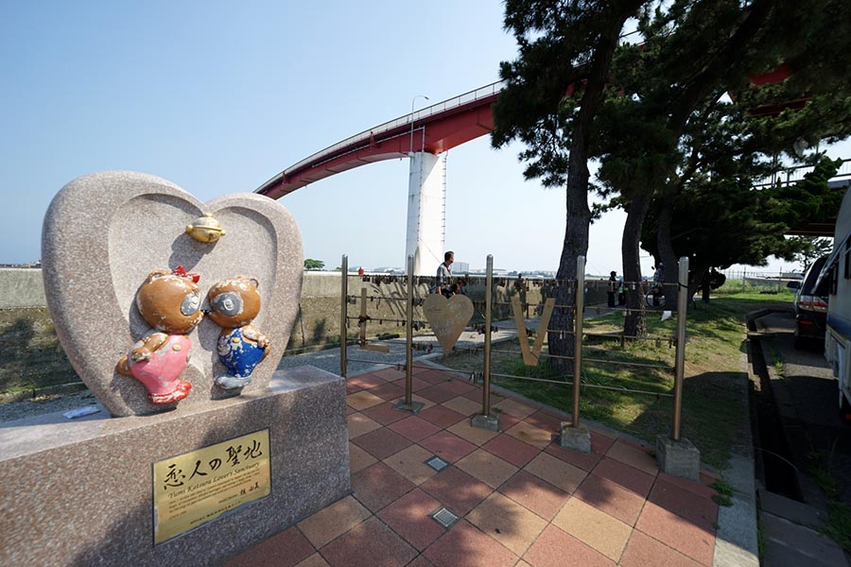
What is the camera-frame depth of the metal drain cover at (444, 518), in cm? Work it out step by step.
Edges: (435, 510), (453, 524)
Real size parallel to the image plane ≈ 15.7 cm
Size in the image = √((453 − 435)² + (524 − 510)²) = 23 px
Focal length ≈ 340 px
Distance from the camera = focal length × real size / size in the image = 340 × 15.7 / 23 = 232.1 cm
